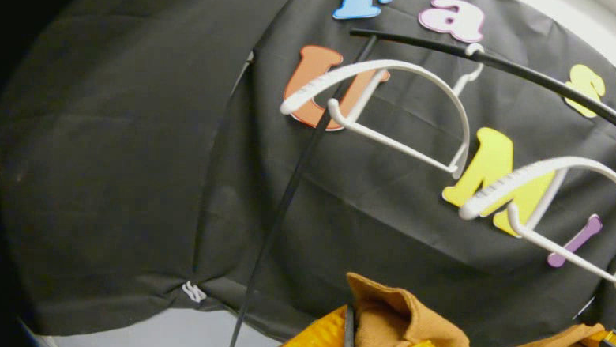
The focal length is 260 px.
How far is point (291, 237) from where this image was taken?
32.02 inches

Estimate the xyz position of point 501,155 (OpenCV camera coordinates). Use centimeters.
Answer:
(50.7, -7.0, 52.6)

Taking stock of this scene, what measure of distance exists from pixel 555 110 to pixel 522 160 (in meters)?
0.231

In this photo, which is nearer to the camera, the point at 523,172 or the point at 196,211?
the point at 523,172

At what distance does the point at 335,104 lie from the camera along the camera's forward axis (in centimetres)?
16.2

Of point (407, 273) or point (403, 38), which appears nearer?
point (403, 38)

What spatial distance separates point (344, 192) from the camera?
0.718 meters

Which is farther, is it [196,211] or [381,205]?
[196,211]

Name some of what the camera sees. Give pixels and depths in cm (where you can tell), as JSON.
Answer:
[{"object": "brown garment", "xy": [402, 326], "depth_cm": 8.5}, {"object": "thin black rack pole", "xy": [283, 208], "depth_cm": 42.2}, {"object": "pale floor", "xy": [156, 341]}, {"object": "black rail", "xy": [553, 85], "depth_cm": 14.8}]

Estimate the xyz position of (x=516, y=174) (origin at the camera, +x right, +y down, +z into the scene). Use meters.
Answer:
(0.112, -0.003, 0.103)

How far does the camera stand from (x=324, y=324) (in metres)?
0.098

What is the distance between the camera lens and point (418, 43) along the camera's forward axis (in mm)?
274

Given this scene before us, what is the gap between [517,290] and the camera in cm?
52.7

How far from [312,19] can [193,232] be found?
0.964 meters

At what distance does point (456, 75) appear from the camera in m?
0.590

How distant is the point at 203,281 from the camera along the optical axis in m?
0.985

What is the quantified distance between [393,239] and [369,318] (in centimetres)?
64.4

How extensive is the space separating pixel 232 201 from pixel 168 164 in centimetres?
28.4
